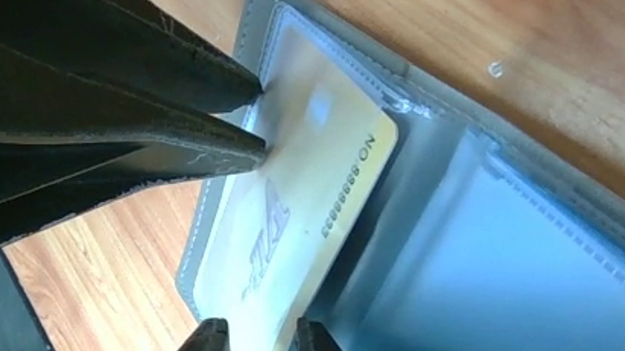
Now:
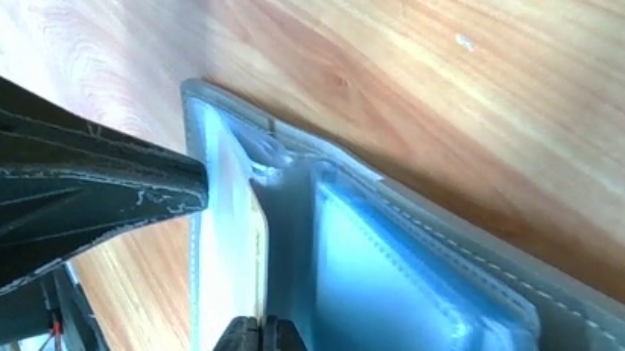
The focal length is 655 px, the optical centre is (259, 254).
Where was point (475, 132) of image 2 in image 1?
out of view
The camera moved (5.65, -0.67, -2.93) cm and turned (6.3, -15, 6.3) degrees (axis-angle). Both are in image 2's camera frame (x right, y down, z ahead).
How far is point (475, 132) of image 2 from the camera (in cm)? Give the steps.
In image 1: out of view, so can't triangulate
Estimated depth ≈ 10.2 cm
